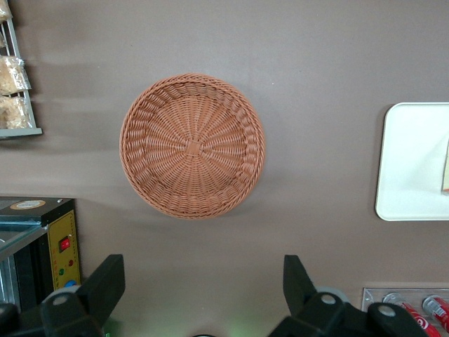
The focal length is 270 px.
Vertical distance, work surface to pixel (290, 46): 0.00m.
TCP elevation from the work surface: 0.45m.
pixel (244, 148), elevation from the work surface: 0.02m.
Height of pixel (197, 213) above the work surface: 0.05m.
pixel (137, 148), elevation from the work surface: 0.03m.
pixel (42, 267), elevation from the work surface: 0.12m.
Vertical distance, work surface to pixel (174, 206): 0.04m.
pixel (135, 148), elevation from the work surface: 0.03m.
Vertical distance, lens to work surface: 0.60m.
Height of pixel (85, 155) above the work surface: 0.00m.
